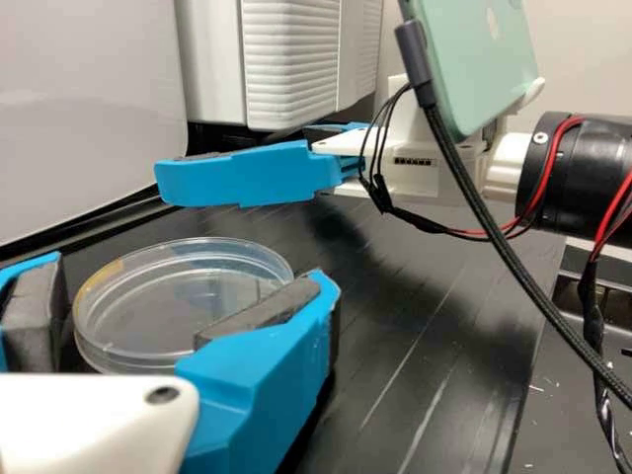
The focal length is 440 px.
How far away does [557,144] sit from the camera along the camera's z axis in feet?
0.620

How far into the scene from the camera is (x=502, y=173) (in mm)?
201

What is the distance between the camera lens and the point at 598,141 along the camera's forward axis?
184 mm

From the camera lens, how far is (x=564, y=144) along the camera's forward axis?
0.618 ft

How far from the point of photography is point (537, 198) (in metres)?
0.193

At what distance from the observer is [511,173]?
199 millimetres

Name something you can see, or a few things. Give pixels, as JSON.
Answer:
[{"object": "petri dish", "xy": [163, 305]}]

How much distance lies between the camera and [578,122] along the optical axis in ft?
0.627
